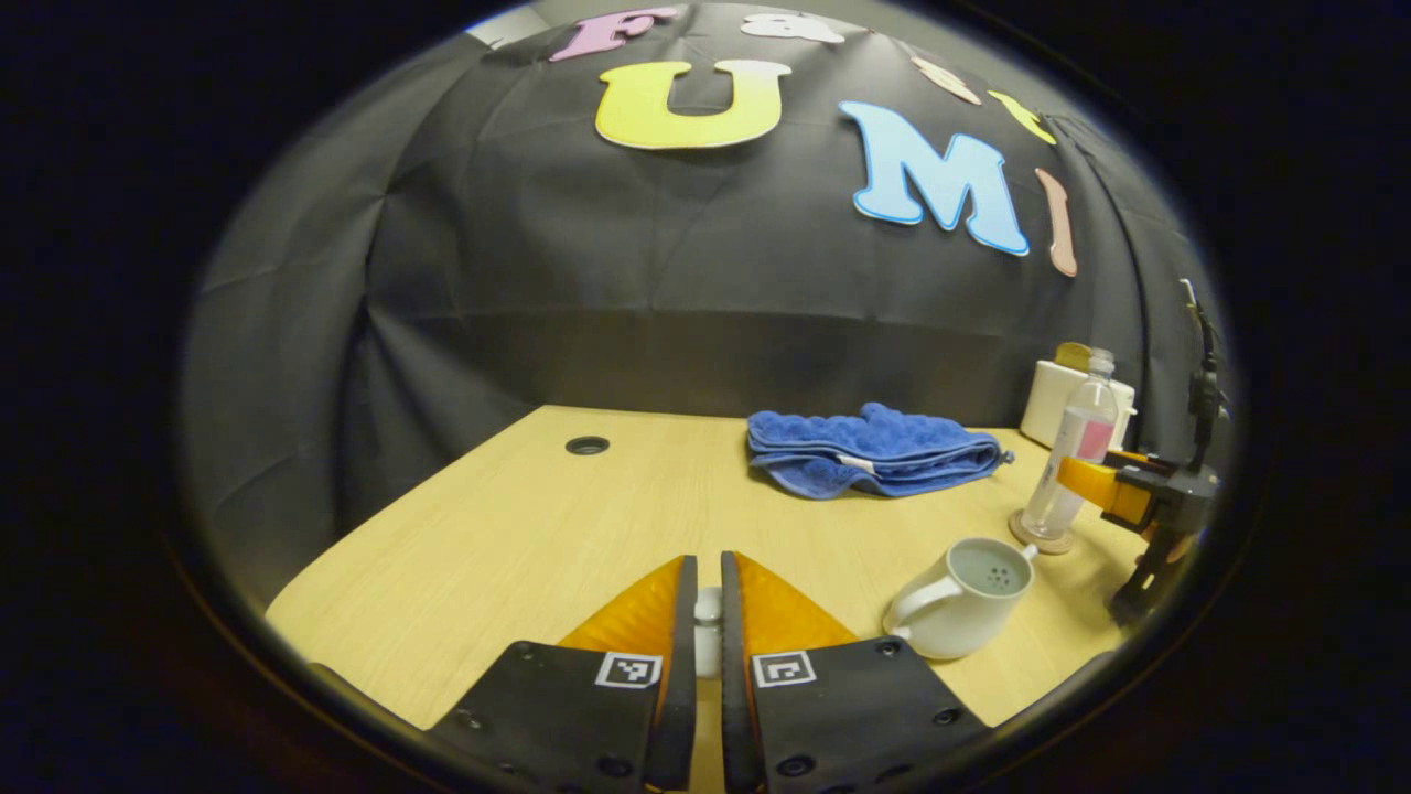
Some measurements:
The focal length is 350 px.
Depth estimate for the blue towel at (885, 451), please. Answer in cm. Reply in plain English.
The camera is 38.5 centimetres from the blue towel at (885, 451).
